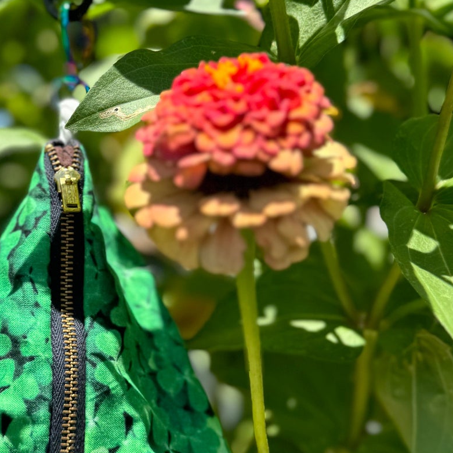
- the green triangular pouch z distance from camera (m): 0.44
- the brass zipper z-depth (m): 0.45
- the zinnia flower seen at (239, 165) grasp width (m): 0.06
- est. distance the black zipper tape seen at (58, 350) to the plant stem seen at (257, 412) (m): 0.06
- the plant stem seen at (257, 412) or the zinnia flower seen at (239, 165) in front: zinnia flower
